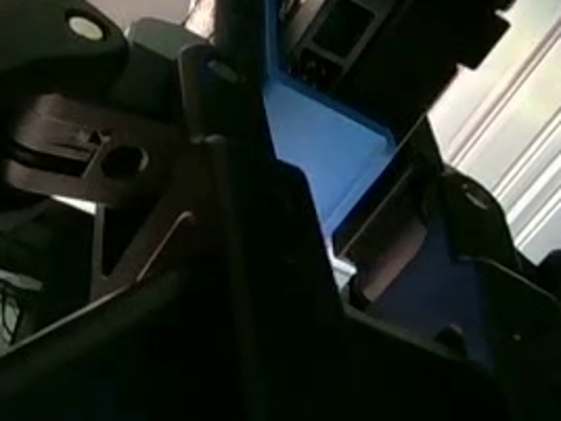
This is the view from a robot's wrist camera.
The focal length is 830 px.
(1) Tell me the distance between the camera and the spot at column 461, row 231. (in millimeters) Tell me briefly.
Solution: The spot at column 461, row 231 sits about 119 millimetres away.
(2) Please identify which of the spot at column 335, row 70 and the spot at column 76, row 82 is nearest the camera. Tell me briefly.
Solution: The spot at column 76, row 82 is closest.
(3) Who is nearer to the camera, the spot at column 68, row 296 or the spot at column 446, row 176? Tell me briefly.
Solution: The spot at column 446, row 176 is in front.
(4) Guess how far the spot at column 455, row 248 is from the lens. (in millimeters) Tell me briefly.
Solution: It's 115 millimetres away.
(5) please estimate depth for the spot at column 304, row 61
(in millimeters) Tell me briefly.
Solution: About 133 millimetres from the camera.
